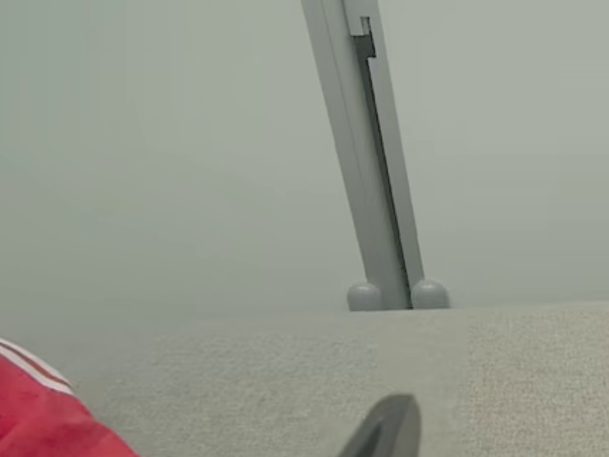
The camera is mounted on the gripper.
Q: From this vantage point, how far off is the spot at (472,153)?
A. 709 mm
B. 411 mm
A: A. 709 mm
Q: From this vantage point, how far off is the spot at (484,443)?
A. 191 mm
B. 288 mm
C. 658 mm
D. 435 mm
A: B. 288 mm
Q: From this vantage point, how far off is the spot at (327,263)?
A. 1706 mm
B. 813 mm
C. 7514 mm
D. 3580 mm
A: B. 813 mm
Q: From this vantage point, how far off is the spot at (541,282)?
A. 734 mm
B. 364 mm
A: A. 734 mm
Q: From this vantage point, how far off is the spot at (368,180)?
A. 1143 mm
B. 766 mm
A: B. 766 mm
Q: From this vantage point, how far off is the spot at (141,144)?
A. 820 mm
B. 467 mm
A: A. 820 mm
